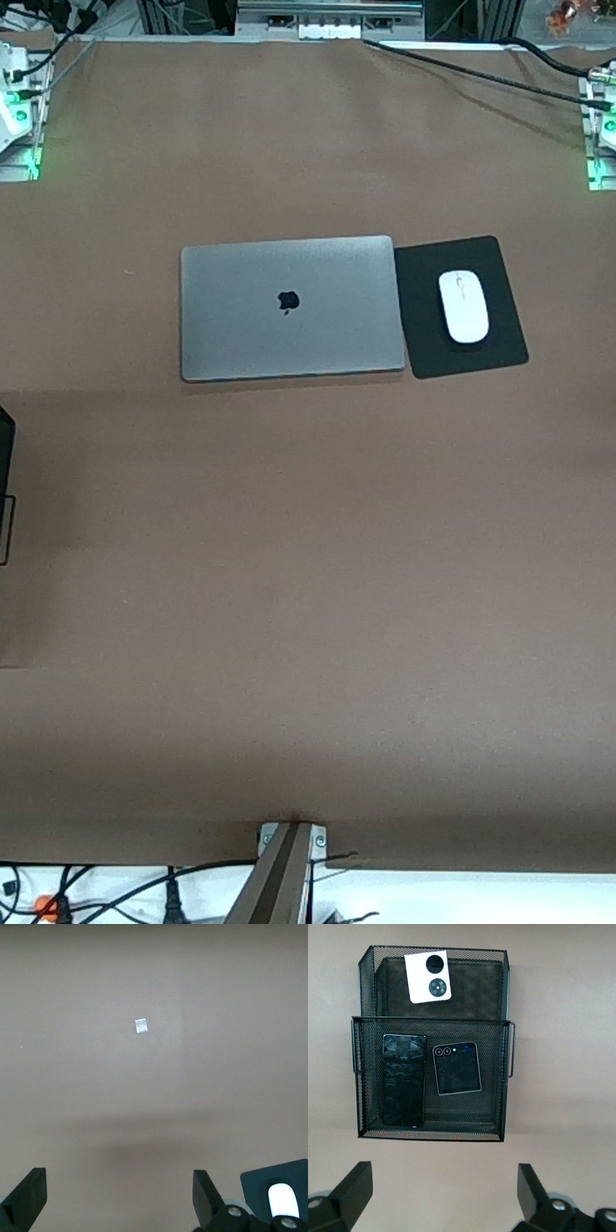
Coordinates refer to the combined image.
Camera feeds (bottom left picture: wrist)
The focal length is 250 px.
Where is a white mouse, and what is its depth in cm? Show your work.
Pixel: (283, 1199)
Edges: (269, 1200), (295, 1200)
Size in pixels = 295 - 269 = 26 px
Physical size ≈ 5.8 cm
Depth = focal length · physical size / size in pixels = 250 · 5.8 / 26 = 55.8 cm
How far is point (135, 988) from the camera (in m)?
0.551
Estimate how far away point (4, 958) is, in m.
0.556
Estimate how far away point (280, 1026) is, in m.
0.547
